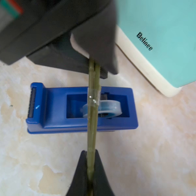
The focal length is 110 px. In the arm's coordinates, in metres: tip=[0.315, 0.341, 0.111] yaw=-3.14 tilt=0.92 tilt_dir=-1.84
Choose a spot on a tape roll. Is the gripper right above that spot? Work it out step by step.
Tape roll: pixel (108, 108)
Where the gripper would land: (70, 151)
Gap right in the picture ≈ 0.028 m
Gap up in the picture ≈ 0.047 m
Picture right, in the arm's axes = (cos(yaw), sin(yaw)) = (cos(-3.14), sin(-3.14)) = (-1.000, -0.002)
Picture up, in the arm's axes = (-sin(yaw), cos(yaw)) = (0.002, -1.000)
Move = gap right × picture right + gap up × picture up = 0.028 × (-1.000, -0.002) + 0.047 × (0.002, -1.000) = (-0.028, -0.047) m
Target = tip + move = (0.315, 0.341) + (-0.028, -0.047) = (0.287, 0.294) m
Distance to move = √((-0.028)² + (-0.047)²) = 0.055 m
Lined up (within 0.02 m)? 0.055 ≥ 0.02, so no
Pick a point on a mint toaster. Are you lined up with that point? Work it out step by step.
Mint toaster: pixel (183, 42)
Where the gripper would land: (70, 151)
Gap right in the picture ≈ 0.167 m
Gap up in the picture ≈ 0.168 m
Picture right, in the arm's axes = (cos(yaw), sin(yaw)) = (cos(-3.14), sin(-3.14)) = (-1.000, -0.002)
Picture up, in the arm's axes = (-sin(yaw), cos(yaw)) = (0.002, -1.000)
Move = gap right × picture right + gap up × picture up = 0.167 × (-1.000, -0.002) + 0.168 × (0.002, -1.000) = (-0.167, -0.168) m
Target = tip + move = (0.315, 0.341) + (-0.167, -0.168) = (0.148, 0.173) m
Distance to move = √((-0.167)² + (-0.168)²) = 0.237 m
Lined up (within 0.02 m)? 0.237 ≥ 0.02, so no
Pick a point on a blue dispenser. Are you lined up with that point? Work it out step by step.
Blue dispenser: pixel (56, 108)
Where the gripper would land: (70, 151)
Gap right in the picture ≈ -0.032 m
Gap up in the picture ≈ 0.049 m
Picture right, in the arm's axes = (cos(yaw), sin(yaw)) = (cos(-3.14), sin(-3.14)) = (-1.000, -0.002)
Picture up, in the arm's axes = (-sin(yaw), cos(yaw)) = (0.002, -1.000)
Move = gap right × picture right + gap up × picture up = -0.032 × (-1.000, -0.002) + 0.049 × (0.002, -1.000) = (0.032, -0.049) m
Target = tip + move = (0.315, 0.341) + (0.032, -0.049) = (0.347, 0.292) m
Distance to move = √(0.032² + (-0.049)²) = 0.059 m
Lined up (within 0.02 m)? 0.059 ≥ 0.02, so no
